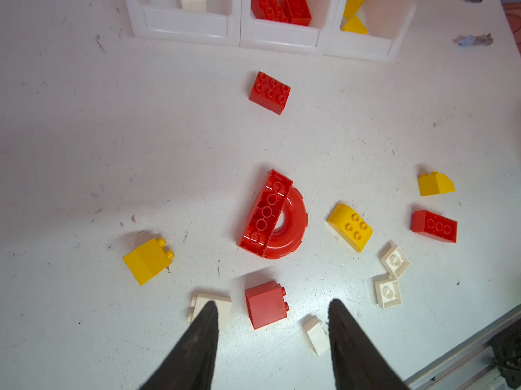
Operator: Is the small white block seen at x=313, y=328 to be moved right or left in the image to line up with the gripper, which stays still?
Robot: left
Operator: Toward the yellow brick seen at x=345, y=221 in the image: is the small white block seen at x=313, y=328 moved up or down?
Robot: up
Operator: In the camera image, which side of the gripper is the yellow brick seen at x=345, y=221 on: left or right?
Robot: right
Operator: Would the fingertips undershoot the yellow brick seen at x=345, y=221 if the gripper advanced 400 mm? Answer yes or no.
Robot: no
